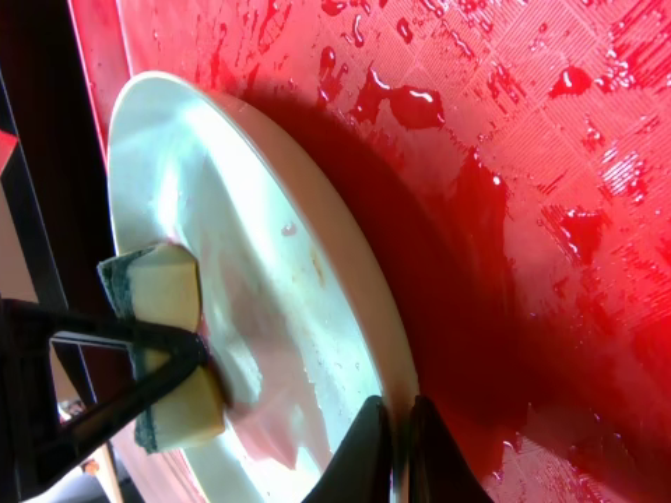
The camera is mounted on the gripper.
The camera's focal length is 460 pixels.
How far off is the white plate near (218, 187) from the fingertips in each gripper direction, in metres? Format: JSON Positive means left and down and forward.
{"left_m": 0.059, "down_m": -0.028, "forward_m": 0.070}
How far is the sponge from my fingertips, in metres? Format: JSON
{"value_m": 0.137}
